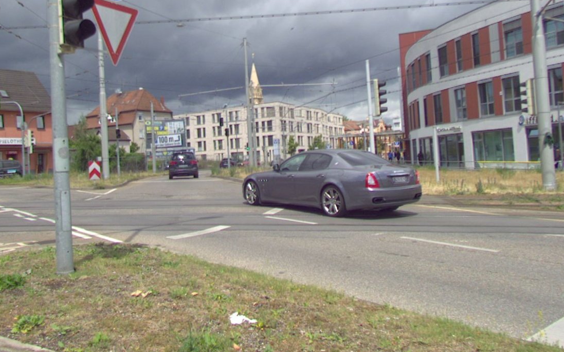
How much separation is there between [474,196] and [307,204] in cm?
659

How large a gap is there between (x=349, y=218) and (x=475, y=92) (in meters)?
35.8

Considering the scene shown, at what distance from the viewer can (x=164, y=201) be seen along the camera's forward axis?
17.1m

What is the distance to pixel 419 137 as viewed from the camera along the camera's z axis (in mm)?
54023

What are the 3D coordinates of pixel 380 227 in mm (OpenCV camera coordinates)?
(1849, 934, 10187)

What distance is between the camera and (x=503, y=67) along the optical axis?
40.0 meters

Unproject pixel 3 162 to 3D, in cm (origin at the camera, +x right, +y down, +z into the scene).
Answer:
(-2626, -114, 4589)

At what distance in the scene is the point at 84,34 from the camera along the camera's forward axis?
526 centimetres

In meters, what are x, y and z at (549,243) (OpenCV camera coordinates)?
(4.10, 1.00, 8.59)

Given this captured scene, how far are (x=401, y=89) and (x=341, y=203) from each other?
64.5 meters

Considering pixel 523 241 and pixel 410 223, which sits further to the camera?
pixel 410 223

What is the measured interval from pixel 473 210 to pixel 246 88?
28.6 metres

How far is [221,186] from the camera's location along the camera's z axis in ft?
81.4

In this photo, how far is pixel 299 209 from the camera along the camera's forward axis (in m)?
12.1

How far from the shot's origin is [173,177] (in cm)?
2846

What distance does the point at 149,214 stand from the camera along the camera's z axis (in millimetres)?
12840

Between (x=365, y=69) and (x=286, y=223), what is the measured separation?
7650 millimetres

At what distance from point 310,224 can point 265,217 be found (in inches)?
62.8

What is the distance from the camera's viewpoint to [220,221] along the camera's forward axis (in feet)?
37.5

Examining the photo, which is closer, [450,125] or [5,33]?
[5,33]

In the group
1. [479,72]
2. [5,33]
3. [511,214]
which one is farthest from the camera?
[479,72]

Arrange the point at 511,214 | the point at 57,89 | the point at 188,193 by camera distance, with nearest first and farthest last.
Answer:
the point at 57,89 < the point at 511,214 < the point at 188,193

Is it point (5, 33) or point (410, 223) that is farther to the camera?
point (5, 33)
